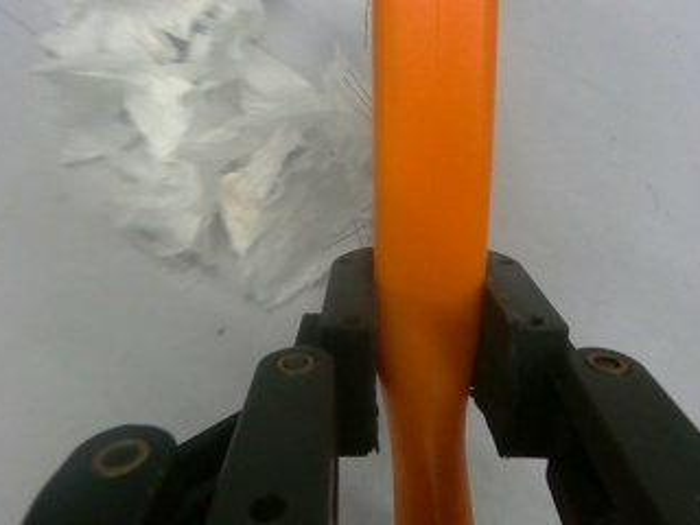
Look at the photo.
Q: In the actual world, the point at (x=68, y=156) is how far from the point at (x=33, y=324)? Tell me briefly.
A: approx 7 centimeters
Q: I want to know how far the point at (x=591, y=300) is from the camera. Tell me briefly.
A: The depth is 16 centimeters.
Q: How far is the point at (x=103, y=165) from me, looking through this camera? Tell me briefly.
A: Estimated at 19 centimeters.
